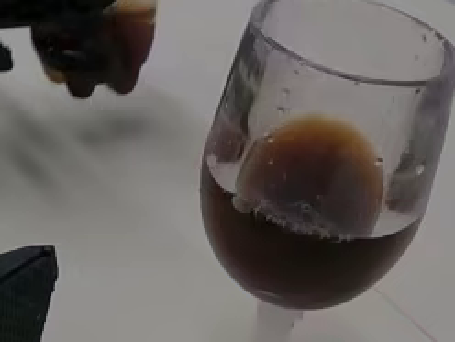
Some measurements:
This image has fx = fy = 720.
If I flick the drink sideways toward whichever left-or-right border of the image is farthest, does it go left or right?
left

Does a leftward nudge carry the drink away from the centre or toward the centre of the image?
toward the centre

